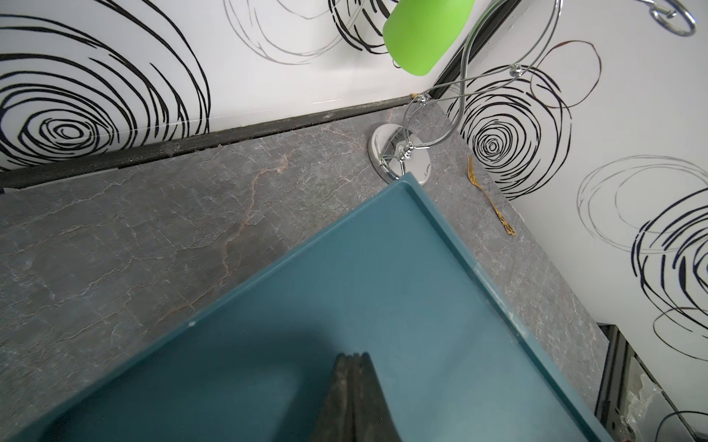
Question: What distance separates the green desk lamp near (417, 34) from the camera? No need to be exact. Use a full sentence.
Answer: The green desk lamp near (417, 34) lies at roughly 0.29m from the camera.

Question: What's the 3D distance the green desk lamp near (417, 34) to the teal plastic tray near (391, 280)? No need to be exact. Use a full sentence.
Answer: The actual distance between the green desk lamp near (417, 34) and the teal plastic tray near (391, 280) is close to 0.29m.

